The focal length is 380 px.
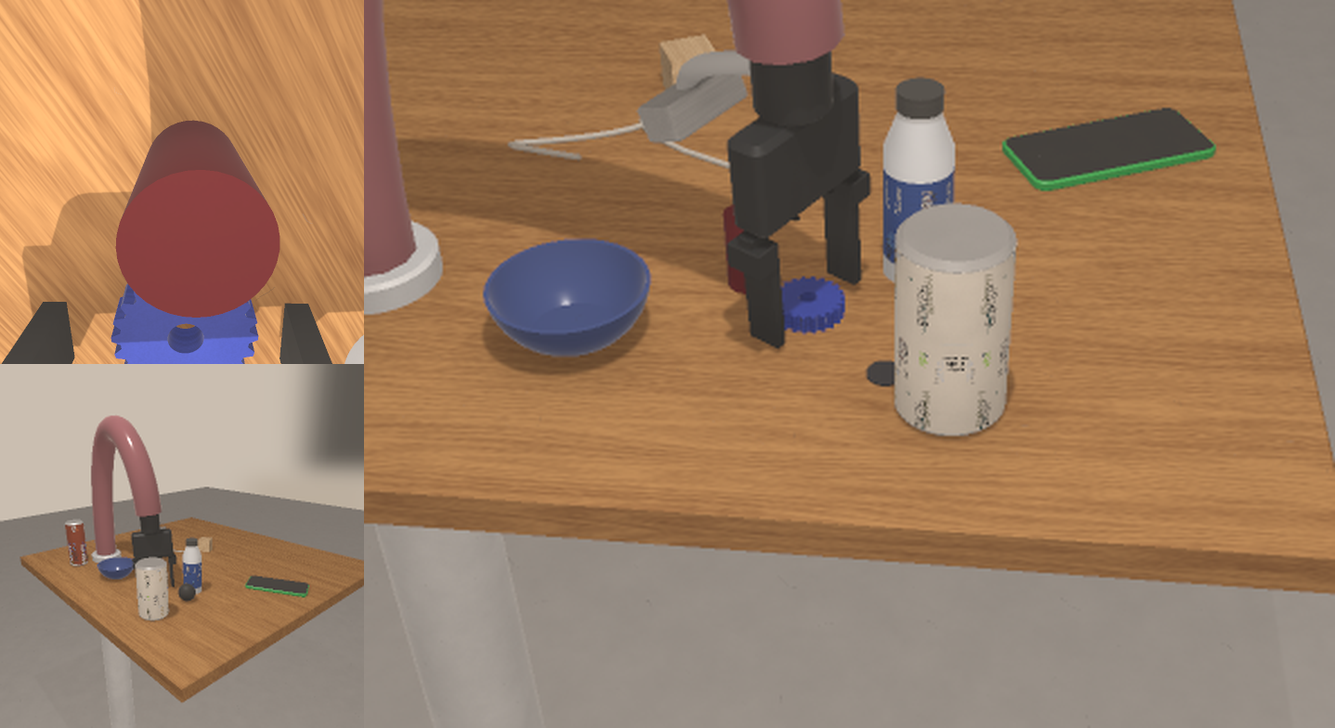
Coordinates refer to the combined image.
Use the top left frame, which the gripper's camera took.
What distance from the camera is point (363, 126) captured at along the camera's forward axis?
0.361 ft

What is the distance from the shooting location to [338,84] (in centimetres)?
10.7

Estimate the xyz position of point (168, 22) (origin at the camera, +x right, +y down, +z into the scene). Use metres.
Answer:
(-0.003, -0.043, 0.102)

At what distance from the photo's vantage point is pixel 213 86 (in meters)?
0.107

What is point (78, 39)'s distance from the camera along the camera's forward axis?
104mm

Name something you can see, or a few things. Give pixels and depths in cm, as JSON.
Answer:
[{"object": "gear", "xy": [182, 346], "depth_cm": 12.3}, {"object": "cylinder", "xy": [196, 226], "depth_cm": 6.1}]

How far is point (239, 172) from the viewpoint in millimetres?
64

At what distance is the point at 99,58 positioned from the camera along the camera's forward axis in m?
0.105

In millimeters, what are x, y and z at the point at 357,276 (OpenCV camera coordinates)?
(61, 33, 125)

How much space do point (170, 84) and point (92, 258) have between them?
0.061 metres

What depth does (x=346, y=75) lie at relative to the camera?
0.347ft

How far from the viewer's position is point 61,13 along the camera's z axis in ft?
0.335
